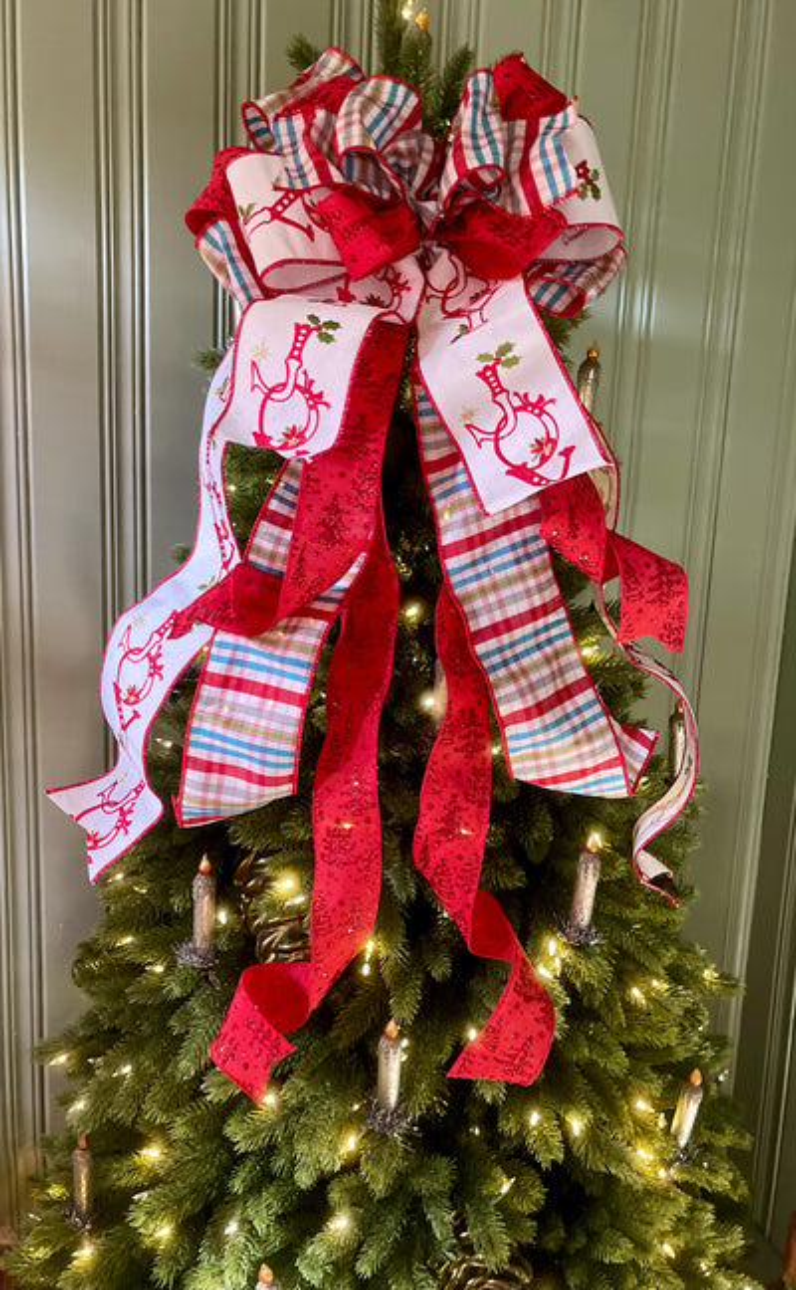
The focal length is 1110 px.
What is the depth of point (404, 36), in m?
0.990
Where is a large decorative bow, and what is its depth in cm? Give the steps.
Location: (321, 528)
Opposite edges: (257, 1093), (416, 98)
Span in the image = sqrt((416 - 257)**2 + (1093 - 98)**2) = 1008 px
Real span ~ 84.5 cm
Depth = focal length * real span / span in the image = 1110 * 84.5 / 1008 = 93.1 cm
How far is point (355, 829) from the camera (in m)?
0.941
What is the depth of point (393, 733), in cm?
103.3
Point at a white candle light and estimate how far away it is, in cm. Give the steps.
Location: (389, 1068)
Opposite edges: (387, 1109), (391, 1022)
Span in the image = sqrt((391 - 387)**2 + (1109 - 1022)**2) = 87 px
Real span ~ 7.6 cm
Depth = focal length * real span / span in the image = 1110 * 7.6 / 87 = 97.0 cm
